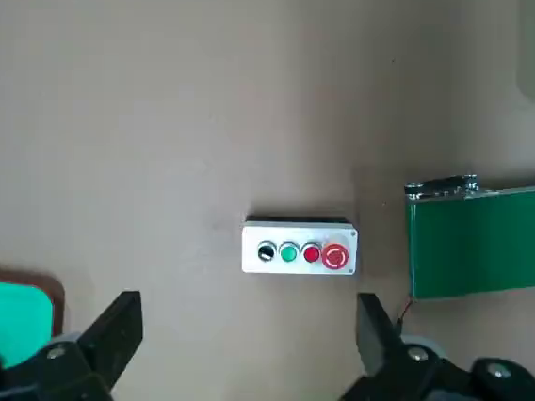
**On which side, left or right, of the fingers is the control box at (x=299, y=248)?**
The answer is right.

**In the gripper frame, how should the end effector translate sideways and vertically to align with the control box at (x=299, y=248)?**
It's 43 mm to the right and 97 mm down.

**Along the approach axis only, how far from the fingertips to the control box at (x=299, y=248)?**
373 mm from the fingertips.

